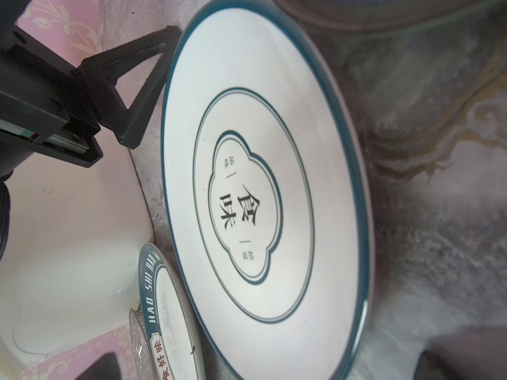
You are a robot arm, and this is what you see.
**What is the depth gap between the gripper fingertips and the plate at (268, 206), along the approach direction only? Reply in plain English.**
Only counting the approach direction, the plate at (268, 206) is forward of the fingertip plane by 6.5cm.

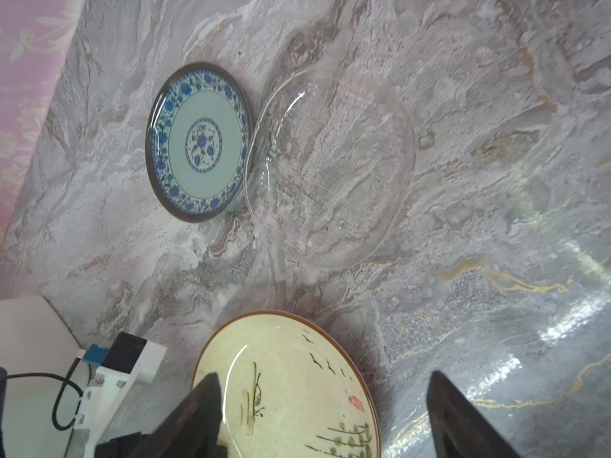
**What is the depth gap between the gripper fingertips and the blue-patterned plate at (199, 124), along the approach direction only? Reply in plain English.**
Only counting the approach direction, the blue-patterned plate at (199, 124) is forward of the fingertip plane by 26.2cm.

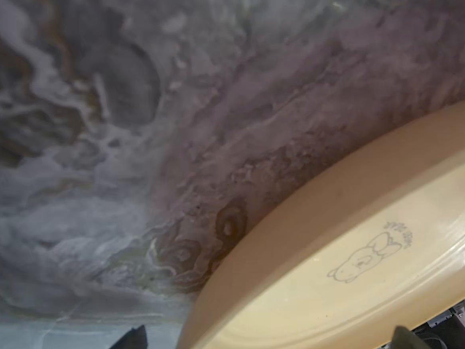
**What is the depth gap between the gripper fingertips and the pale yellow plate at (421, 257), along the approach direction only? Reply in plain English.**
Only counting the approach direction, the pale yellow plate at (421, 257) is forward of the fingertip plane by 6.2cm.

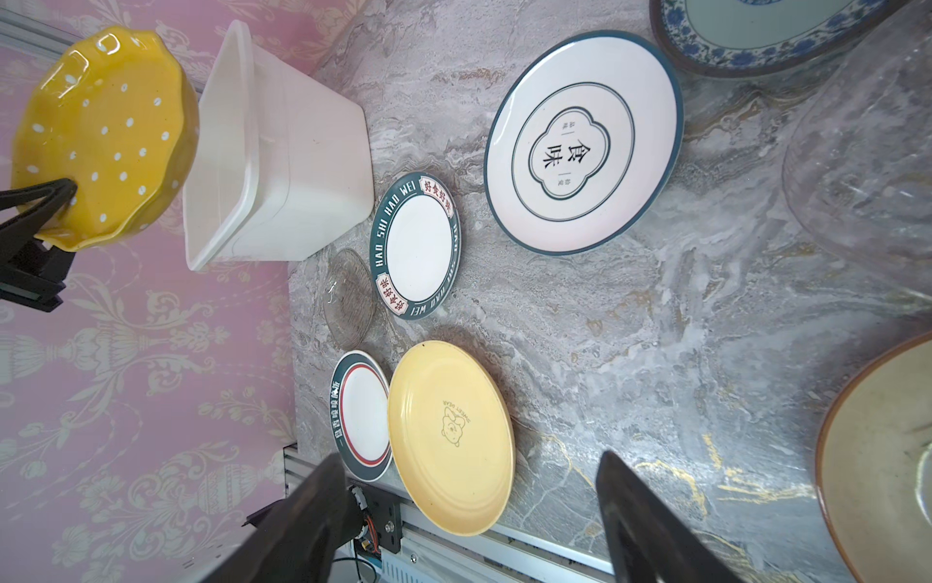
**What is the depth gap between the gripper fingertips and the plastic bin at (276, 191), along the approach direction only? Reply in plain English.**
Only counting the approach direction, the plastic bin at (276, 191) is forward of the fingertip plane by 34.4cm.

